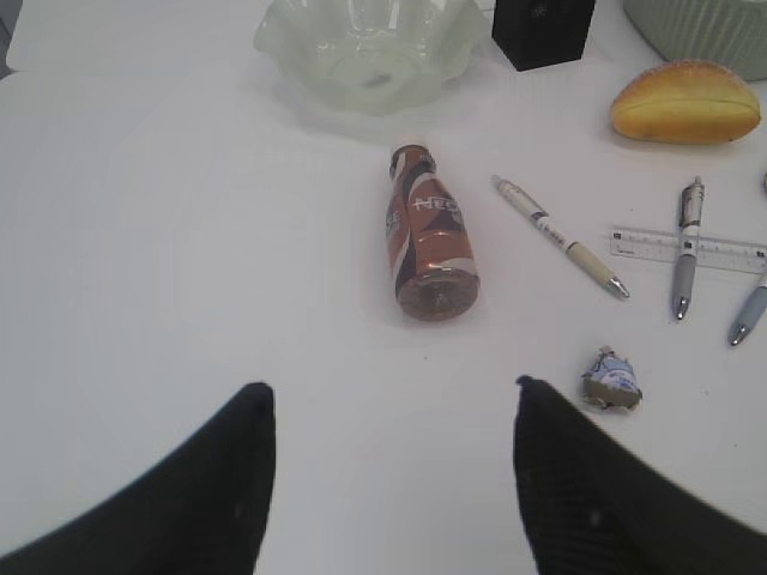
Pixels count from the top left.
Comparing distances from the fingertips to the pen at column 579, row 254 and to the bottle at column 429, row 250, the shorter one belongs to the bottle.
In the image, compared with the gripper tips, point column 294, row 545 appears lower.
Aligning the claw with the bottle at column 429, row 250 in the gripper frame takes 2.5 cm to the right and 5.3 cm down.
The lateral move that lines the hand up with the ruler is 18.3 cm to the right.
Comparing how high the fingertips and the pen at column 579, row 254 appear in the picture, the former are lower.
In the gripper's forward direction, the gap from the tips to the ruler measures 33.0 cm.
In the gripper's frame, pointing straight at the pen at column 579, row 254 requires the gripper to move down.
